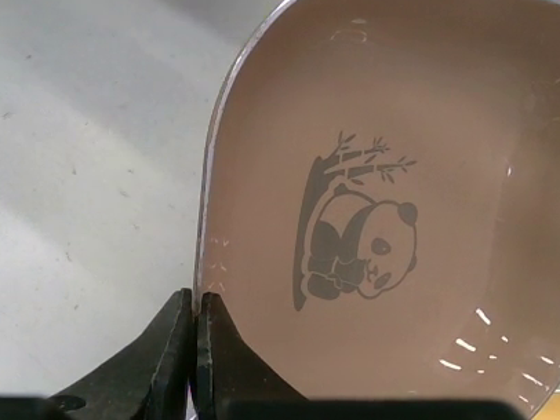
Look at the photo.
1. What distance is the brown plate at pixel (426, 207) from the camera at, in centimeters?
18.8 centimeters
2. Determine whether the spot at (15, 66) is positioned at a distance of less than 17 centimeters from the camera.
no
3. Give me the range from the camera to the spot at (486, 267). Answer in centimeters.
20.1 centimeters
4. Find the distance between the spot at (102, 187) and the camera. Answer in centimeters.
34.3 centimeters
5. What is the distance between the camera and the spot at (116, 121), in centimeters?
35.5 centimeters
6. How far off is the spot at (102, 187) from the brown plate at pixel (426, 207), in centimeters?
22.6 centimeters
